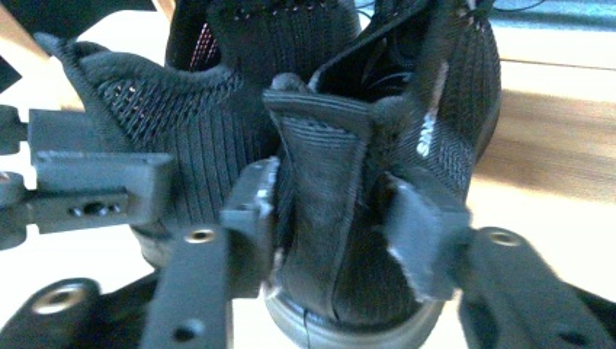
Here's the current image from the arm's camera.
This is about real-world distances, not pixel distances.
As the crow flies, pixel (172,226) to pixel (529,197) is 7.5 inches.
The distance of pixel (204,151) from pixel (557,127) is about 8.6 inches.
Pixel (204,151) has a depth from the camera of 5.3 inches.
